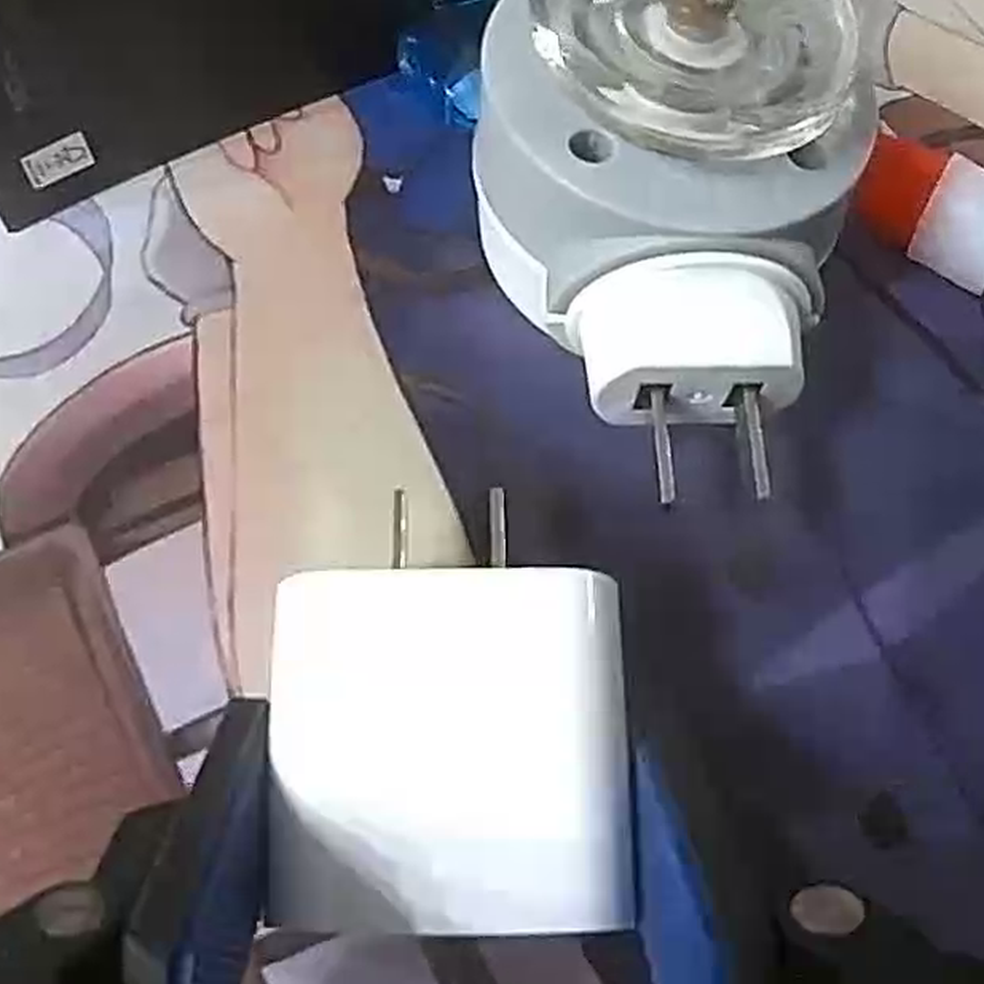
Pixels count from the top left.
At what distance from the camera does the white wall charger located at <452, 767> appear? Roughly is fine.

~10 cm

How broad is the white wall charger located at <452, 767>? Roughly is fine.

~4 cm

